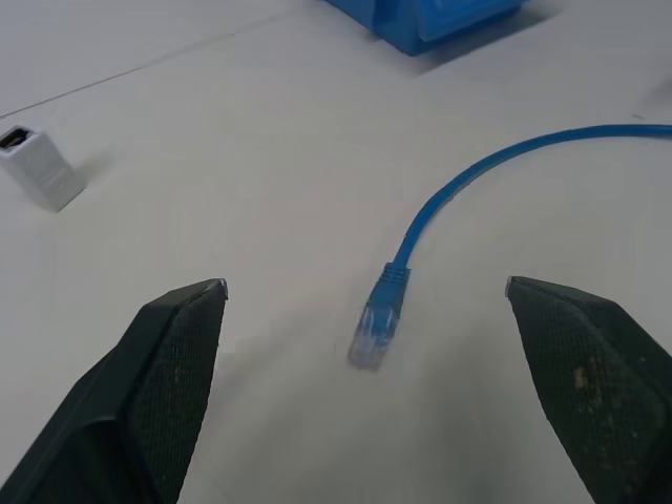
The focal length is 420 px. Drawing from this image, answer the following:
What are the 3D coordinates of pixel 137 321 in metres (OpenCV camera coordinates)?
(-0.035, 0.012, 0.072)

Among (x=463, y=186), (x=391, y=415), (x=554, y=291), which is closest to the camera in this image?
(x=554, y=291)

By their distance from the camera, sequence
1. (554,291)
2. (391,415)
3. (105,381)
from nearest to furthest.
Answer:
1. (105,381)
2. (554,291)
3. (391,415)

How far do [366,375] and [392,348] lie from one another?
1.4cm

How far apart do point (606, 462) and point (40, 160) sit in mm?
234

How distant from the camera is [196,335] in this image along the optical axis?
0.266ft

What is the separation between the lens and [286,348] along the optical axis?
0.15m

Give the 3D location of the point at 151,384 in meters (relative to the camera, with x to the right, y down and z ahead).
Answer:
(-0.028, 0.020, 0.063)

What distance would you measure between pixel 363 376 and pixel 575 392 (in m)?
0.08

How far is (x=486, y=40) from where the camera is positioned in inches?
11.13

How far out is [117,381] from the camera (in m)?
0.06

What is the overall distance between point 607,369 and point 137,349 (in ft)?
0.24

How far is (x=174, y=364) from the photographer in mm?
70

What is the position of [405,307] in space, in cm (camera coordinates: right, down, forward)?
(2.6, 2.0, 15.8)

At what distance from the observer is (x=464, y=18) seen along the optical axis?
24.7 centimetres

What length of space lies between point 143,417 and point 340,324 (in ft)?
0.32

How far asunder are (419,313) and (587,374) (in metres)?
0.09

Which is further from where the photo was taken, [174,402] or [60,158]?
[60,158]

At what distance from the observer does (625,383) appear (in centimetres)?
6.2

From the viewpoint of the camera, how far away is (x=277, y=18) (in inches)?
12.59

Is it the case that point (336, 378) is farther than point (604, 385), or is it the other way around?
point (336, 378)

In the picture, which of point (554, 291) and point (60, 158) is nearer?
point (554, 291)

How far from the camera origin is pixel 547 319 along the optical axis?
0.276ft
